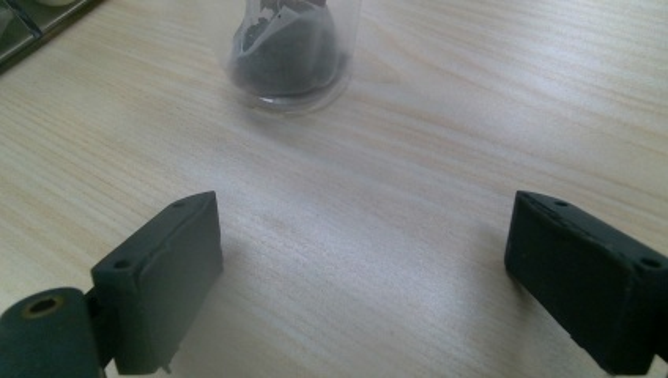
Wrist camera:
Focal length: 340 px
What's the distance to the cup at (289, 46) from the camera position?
11.2 centimetres

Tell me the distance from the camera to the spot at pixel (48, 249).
10.7 centimetres

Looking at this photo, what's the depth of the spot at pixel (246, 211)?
11.3 centimetres

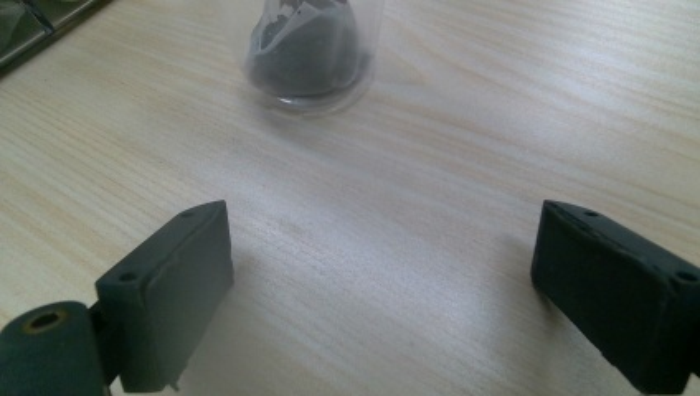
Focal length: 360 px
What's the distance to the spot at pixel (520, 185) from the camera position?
11.9 centimetres

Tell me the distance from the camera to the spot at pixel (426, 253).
10.8 centimetres

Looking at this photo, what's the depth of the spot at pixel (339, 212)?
11.5 centimetres

